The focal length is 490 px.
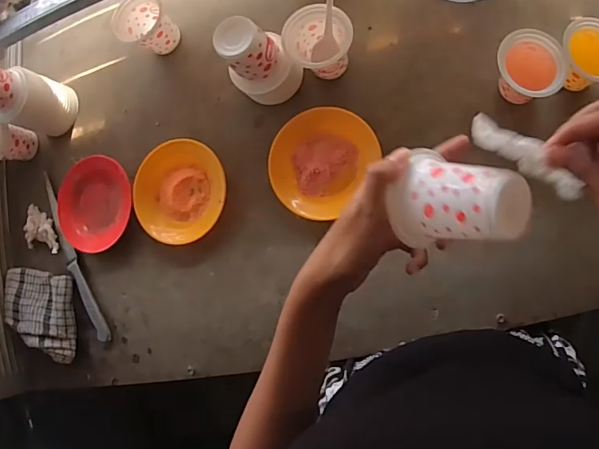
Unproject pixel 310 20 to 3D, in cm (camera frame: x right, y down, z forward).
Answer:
(0.8, -21.8, 49.3)

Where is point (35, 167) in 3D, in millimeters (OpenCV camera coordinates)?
(-392, -86, 644)

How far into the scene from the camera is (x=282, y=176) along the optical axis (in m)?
0.545

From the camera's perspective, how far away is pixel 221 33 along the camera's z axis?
448mm

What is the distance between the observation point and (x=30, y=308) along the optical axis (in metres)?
0.591

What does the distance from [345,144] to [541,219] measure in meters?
0.231

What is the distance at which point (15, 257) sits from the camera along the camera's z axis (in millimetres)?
636

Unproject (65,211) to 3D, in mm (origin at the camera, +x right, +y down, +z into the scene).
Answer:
(-317, -19, 608)

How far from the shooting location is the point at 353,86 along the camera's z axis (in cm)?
54.3

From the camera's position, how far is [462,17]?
0.519 m

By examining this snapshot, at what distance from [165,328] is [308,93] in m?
0.328

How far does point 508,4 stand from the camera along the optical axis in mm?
507

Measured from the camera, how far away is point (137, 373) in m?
0.593

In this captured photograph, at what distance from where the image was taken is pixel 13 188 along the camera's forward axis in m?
0.653

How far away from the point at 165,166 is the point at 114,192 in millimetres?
78
